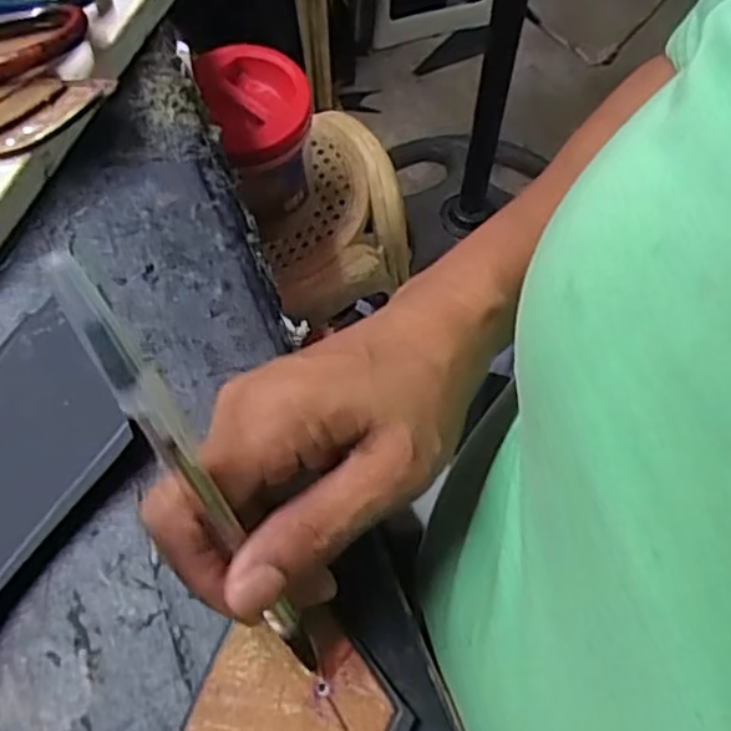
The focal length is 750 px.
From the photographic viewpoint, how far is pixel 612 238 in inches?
6.32

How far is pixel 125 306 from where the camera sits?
338 mm

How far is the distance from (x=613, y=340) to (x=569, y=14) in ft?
4.926

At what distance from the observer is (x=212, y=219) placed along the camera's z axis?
359mm

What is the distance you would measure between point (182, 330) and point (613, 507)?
22.3 cm

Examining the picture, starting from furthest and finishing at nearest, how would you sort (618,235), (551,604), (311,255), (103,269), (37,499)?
(311,255)
(103,269)
(37,499)
(551,604)
(618,235)

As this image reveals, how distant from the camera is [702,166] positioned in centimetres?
14.7

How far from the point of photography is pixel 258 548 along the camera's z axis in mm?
208

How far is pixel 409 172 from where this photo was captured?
1.389 m

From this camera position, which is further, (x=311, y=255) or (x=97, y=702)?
(x=311, y=255)

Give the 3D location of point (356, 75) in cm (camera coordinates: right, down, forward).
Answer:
(-1.7, -58.3, 150.5)

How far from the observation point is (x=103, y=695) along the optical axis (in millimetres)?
258

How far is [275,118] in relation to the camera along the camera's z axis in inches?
26.07

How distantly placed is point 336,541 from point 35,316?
175mm

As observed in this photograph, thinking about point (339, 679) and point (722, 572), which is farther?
point (339, 679)

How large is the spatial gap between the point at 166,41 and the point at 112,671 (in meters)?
0.328

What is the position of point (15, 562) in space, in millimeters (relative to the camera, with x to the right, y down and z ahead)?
(-123, 69, 271)

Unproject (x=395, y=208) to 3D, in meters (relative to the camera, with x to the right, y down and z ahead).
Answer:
(0.033, -0.175, 0.837)

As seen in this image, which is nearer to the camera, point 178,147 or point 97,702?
point 97,702

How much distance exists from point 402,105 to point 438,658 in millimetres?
1363

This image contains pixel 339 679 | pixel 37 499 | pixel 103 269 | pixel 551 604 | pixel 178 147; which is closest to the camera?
pixel 551 604

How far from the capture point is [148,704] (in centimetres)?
25.7

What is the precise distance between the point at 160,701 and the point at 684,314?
21.2 cm
